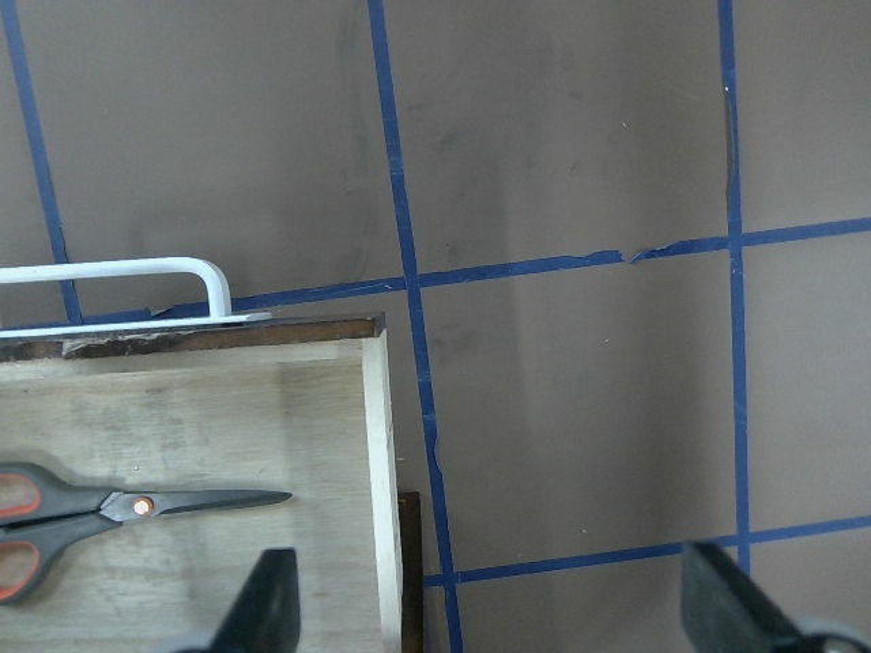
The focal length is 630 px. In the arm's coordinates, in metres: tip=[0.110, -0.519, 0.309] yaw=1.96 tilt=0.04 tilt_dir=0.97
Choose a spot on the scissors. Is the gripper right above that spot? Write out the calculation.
Scissors: at (49, 513)
Spot straight below the gripper: (445, 352)
Offset right in the image ≈ -0.221 m
Offset up in the image ≈ -0.061 m
Image right, in the arm's axes = (cos(yaw), sin(yaw)) = (cos(1.96), sin(1.96)) = (-0.379, 0.925)
Image up, in the arm's axes = (-sin(yaw), cos(yaw)) = (-0.925, -0.379)
Move = offset right · image right + offset up · image up = -0.221 · (-0.379, 0.925) + (-0.061) · (-0.925, -0.379) = (0.140, -0.181) m
Goal = tip + move = (0.110, -0.519) + (0.140, -0.181) = (0.250, -0.700) m
Distance to move = √(0.140² + (-0.181)²) = 0.229 m
Lined up (within 0.02 m)? 0.229 ≥ 0.02, so no
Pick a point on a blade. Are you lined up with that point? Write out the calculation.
Blade: at (125, 506)
Spot straight below the gripper: (445, 352)
Offset right in the image ≈ -0.181 m
Offset up in the image ≈ -0.060 m
Image right, in the arm's axes = (cos(yaw), sin(yaw)) = (cos(1.96), sin(1.96)) = (-0.379, 0.925)
Image up, in the arm's axes = (-sin(yaw), cos(yaw)) = (-0.925, -0.379)
Move = offset right · image right + offset up · image up = -0.181 · (-0.379, 0.925) + (-0.060) · (-0.925, -0.379) = (0.124, -0.145) m
Goal = tip + move = (0.110, -0.519) + (0.124, -0.145) = (0.234, -0.664) m
Distance to move = √(0.124² + (-0.145)²) = 0.191 m
Lined up (within 0.02 m)? 0.191 ≥ 0.02, so no
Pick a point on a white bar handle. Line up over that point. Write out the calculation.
White bar handle: at (207, 271)
Spot straight below the gripper: (445, 352)
Offset right in the image ≈ -0.120 m
Offset up in the image ≈ 0.069 m
Image right, in the arm's axes = (cos(yaw), sin(yaw)) = (cos(1.96), sin(1.96)) = (-0.379, 0.925)
Image up, in the arm's axes = (-sin(yaw), cos(yaw)) = (-0.925, -0.379)
Move = offset right · image right + offset up · image up = -0.120 · (-0.379, 0.925) + 0.069 · (-0.925, -0.379) = (-0.018, -0.137) m
Goal = tip + move = (0.110, -0.519) + (-0.018, -0.137) = (0.092, -0.656) m
Distance to move = √((-0.018)² + (-0.137)²) = 0.138 m
Lined up to begin with (within 0.02 m)? 0.138 ≥ 0.02, so no
